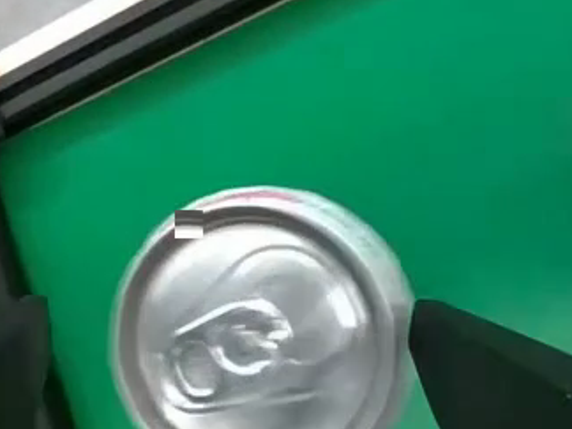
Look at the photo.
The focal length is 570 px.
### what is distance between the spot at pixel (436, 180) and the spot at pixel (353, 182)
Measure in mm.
30

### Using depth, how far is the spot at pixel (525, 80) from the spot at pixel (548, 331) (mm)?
89

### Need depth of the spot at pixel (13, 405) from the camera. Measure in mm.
81

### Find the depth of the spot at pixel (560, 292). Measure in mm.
217

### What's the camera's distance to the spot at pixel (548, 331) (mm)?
217

